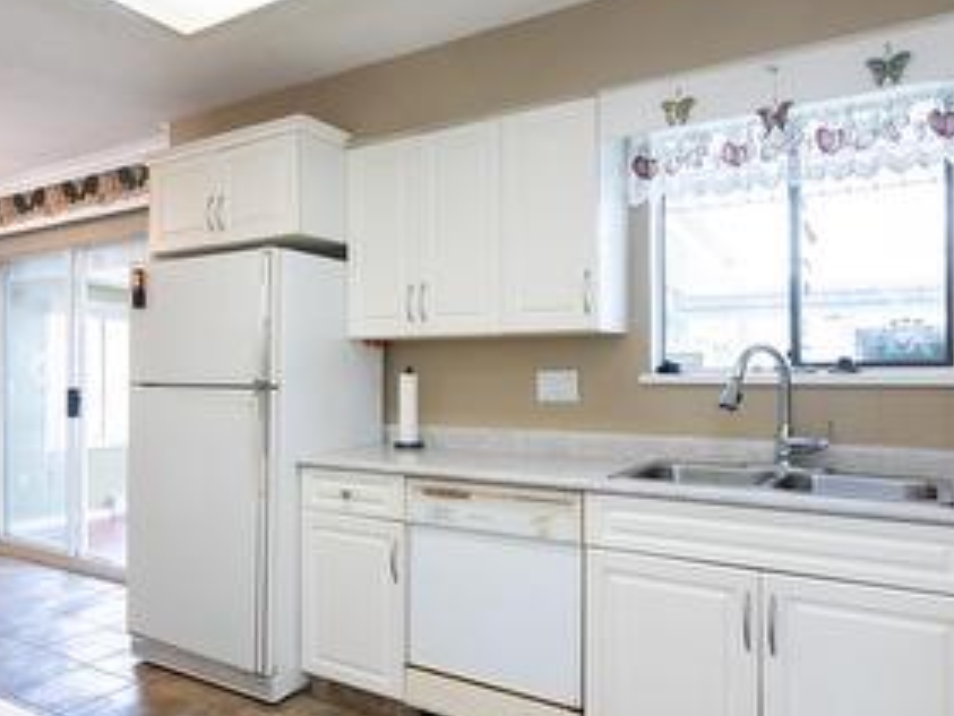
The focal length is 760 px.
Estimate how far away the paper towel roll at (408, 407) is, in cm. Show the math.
Endpoints: (408, 366), (408, 449)
Physical size ≈ 33.8 cm
Apparent size = 449 − 366 = 83 px
Distance = focal length × physical size ÷ apparent size = 760 × 33.8 ÷ 83 = 309.5 cm
